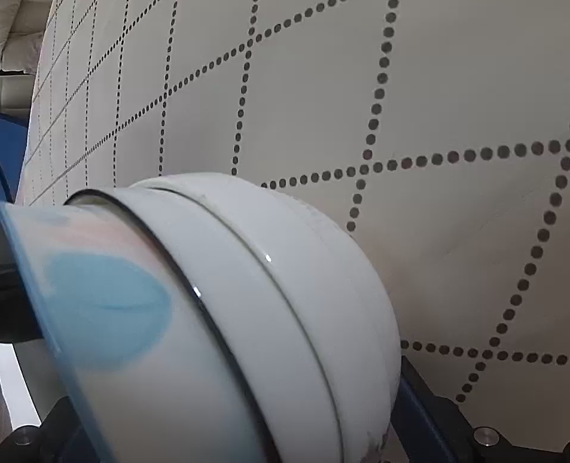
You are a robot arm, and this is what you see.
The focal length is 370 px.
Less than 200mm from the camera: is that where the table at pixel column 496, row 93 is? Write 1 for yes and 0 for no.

1

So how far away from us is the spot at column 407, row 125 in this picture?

86mm

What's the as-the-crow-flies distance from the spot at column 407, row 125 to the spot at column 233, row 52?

68mm

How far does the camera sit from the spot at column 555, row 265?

67mm

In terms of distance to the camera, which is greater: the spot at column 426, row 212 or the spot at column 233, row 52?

the spot at column 233, row 52

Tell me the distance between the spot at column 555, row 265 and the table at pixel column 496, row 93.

40mm

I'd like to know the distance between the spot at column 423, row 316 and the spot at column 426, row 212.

27mm

